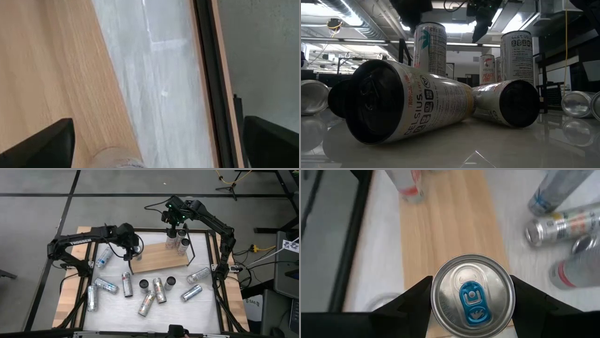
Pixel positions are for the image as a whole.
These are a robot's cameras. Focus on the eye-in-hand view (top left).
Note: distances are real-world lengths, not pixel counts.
Query: Between pixel (130, 28) and pixel (208, 50), what's the distance?
Result: 11.6 centimeters
Query: how far pixel (6, 52) from pixel (128, 83)
Result: 15.9 centimeters
Query: Compare the depth of pixel (6, 52) and pixel (291, 76); which is closer to the camera?
Result: pixel (6, 52)
Query: Say the depth of pixel (130, 28).
Result: 38.9 centimeters
